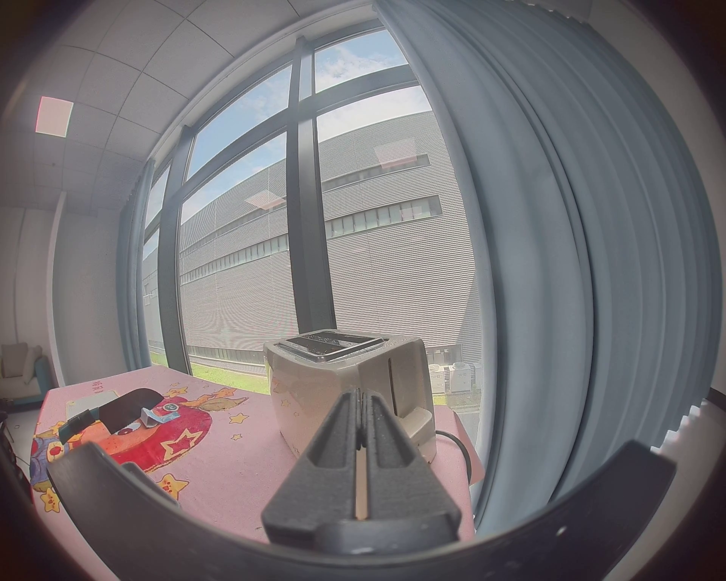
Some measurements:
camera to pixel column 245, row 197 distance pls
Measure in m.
approx. 0.915 m

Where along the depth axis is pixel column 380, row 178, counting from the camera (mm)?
approx. 672 mm

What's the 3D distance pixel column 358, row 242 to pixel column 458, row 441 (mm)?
approx. 646 mm

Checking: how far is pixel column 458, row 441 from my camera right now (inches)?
approx. 7.6 in

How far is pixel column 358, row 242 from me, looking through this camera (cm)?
approx. 71.1 cm

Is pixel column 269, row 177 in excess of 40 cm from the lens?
yep

